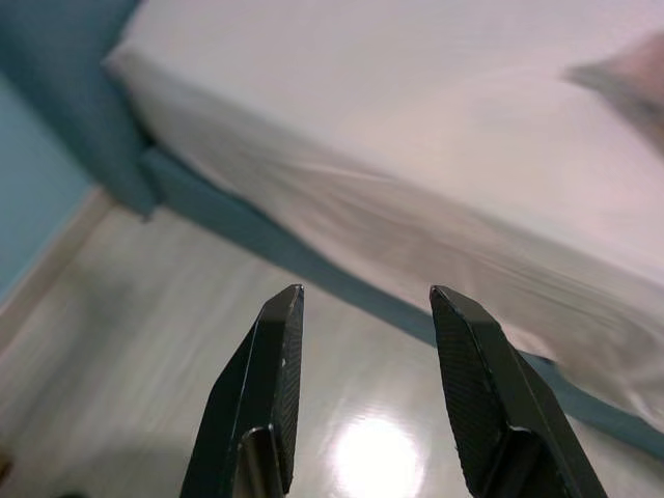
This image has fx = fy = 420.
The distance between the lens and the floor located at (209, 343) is 80.7 centimetres.
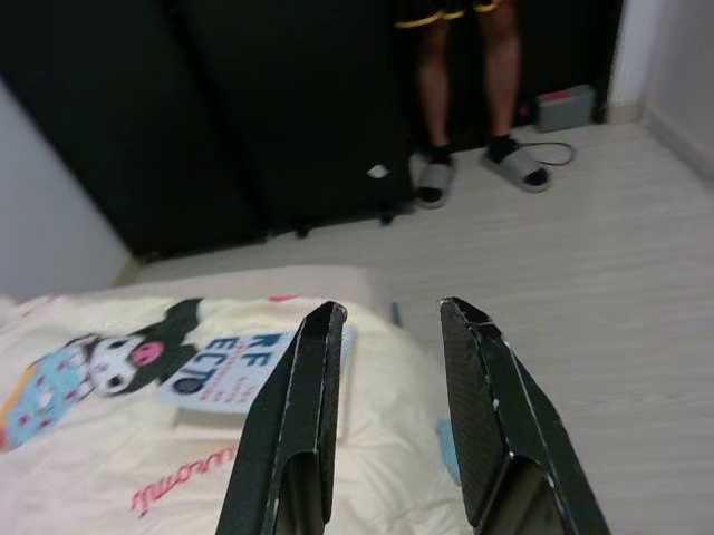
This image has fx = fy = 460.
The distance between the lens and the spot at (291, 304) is 63.9 centimetres.
